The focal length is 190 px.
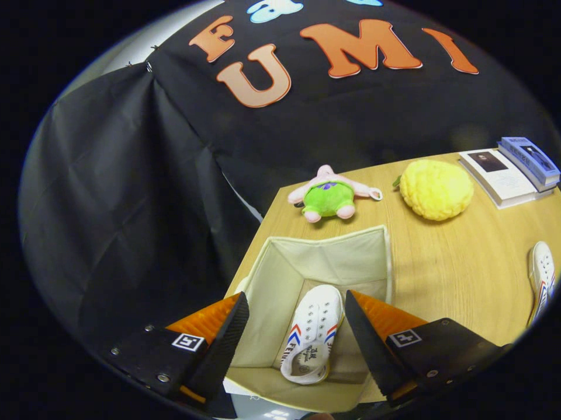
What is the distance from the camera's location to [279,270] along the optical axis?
32.2 centimetres

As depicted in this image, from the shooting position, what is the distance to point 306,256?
0.306m

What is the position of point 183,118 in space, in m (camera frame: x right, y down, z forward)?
(-0.474, -0.504, 0.734)

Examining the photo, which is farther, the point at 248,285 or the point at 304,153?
the point at 304,153

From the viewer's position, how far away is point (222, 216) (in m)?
0.945

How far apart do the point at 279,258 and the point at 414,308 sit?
0.870ft

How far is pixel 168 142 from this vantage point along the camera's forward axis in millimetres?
715

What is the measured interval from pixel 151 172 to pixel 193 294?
0.642 metres

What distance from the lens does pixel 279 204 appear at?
2.442ft

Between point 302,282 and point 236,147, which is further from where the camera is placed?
point 236,147

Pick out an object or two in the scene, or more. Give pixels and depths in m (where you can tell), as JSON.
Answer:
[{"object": "open storage box", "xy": [325, 256], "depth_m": 0.285}, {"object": "pink plush toy", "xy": [330, 195], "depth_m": 0.449}, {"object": "light wooden desk", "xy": [460, 268]}, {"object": "fuzzy yellow ball", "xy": [436, 189], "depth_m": 0.282}]

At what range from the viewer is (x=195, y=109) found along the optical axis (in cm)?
71.8

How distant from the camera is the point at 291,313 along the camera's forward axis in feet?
1.056

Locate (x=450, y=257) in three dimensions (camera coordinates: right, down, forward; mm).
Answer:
(322, 101, 245)

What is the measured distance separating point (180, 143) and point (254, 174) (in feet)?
1.347

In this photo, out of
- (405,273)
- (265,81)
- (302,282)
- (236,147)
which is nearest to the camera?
(405,273)

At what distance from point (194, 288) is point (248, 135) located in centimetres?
82.5

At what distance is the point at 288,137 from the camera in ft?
2.403
